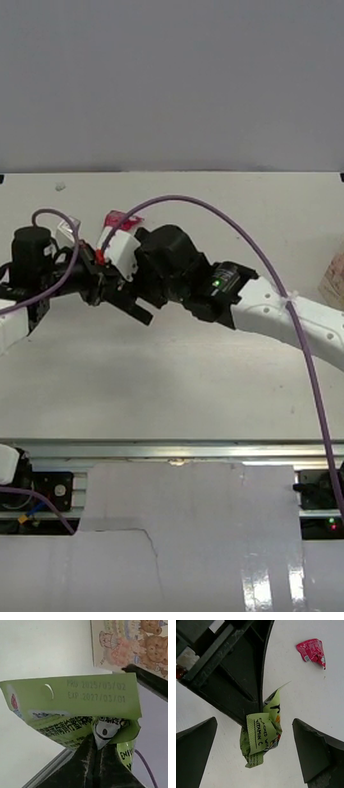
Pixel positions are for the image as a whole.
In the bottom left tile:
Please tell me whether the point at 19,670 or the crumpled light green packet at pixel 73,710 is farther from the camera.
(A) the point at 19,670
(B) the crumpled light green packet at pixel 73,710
(A) the point at 19,670
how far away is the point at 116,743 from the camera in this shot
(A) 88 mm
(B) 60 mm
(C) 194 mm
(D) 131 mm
(D) 131 mm
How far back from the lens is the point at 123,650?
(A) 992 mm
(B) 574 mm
(B) 574 mm
